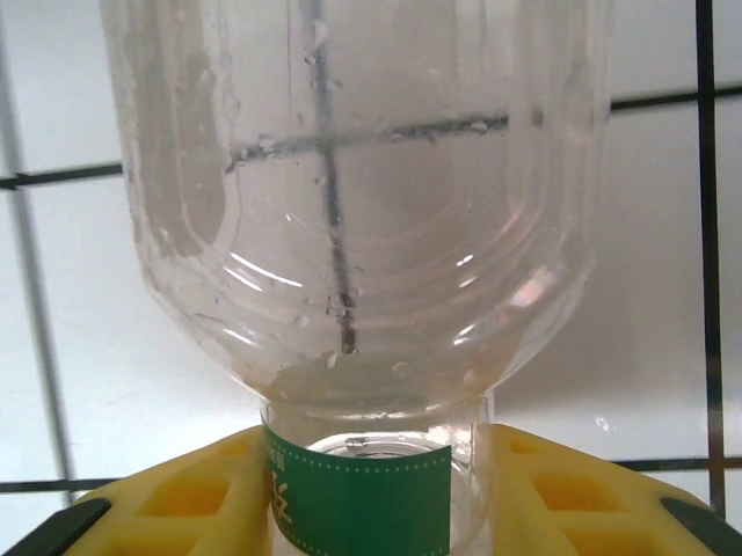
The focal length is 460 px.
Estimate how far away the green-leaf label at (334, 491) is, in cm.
7.2
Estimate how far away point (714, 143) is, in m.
0.118
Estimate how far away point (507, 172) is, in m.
0.125
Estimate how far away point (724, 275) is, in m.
0.121
